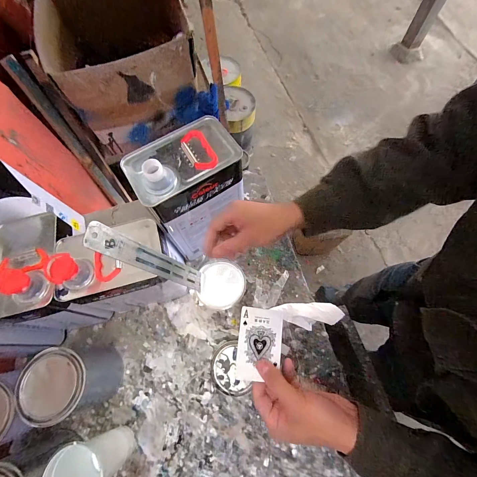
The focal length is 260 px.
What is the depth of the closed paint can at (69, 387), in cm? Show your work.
Opposite edges: (16, 406), (121, 356)
True size ≈ 20.5 cm
Size in the image = √((121 - 16)² + (406 - 356)²) = 116 px
Depth = focal length · true size / size in the image = 260 · 20.5 / 116 = 45.9 cm
